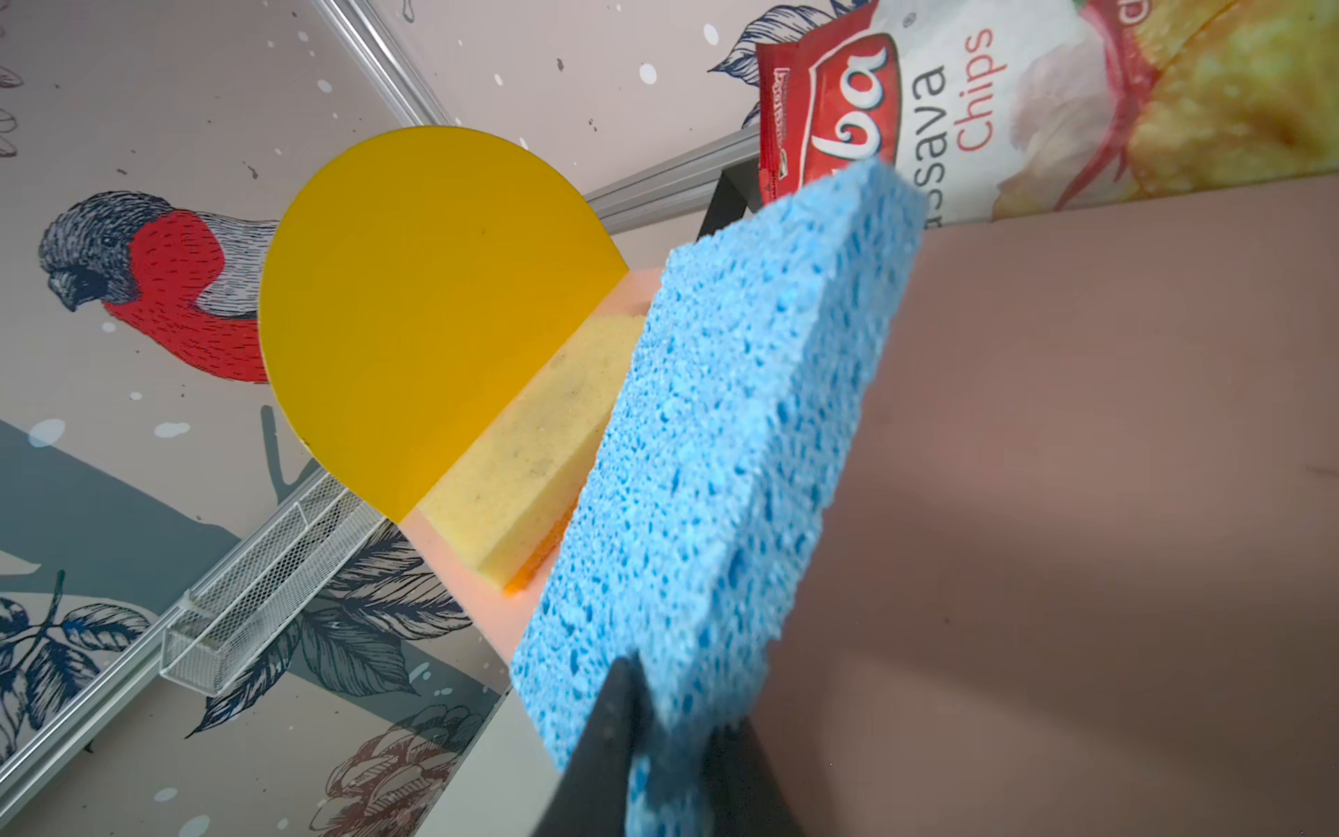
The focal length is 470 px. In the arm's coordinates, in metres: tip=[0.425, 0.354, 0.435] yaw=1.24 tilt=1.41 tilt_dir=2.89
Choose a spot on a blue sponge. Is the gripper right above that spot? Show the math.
Blue sponge: pixel (694, 527)
Going straight down, the gripper lands at: (668, 681)
Offset right in the picture ≈ 0.020 m
Offset up in the picture ≈ 0.008 m
Picture right, in the arm's axes = (cos(yaw), sin(yaw)) = (cos(1.24), sin(1.24)) = (0.325, 0.946)
Picture up, in the arm's axes = (-sin(yaw), cos(yaw)) = (-0.946, 0.325)
Move = offset right · picture right + offset up · picture up = 0.020 · (0.325, 0.946) + 0.008 · (-0.946, 0.325) = (-0.001, 0.022) m
New position = tip + move = (0.425, 0.354) + (-0.001, 0.022) = (0.424, 0.376) m
Length of the move = √((-0.001)² + 0.022²) = 0.022 m
Lined up (within 0.02 m)? 0.022 ≥ 0.02, so no
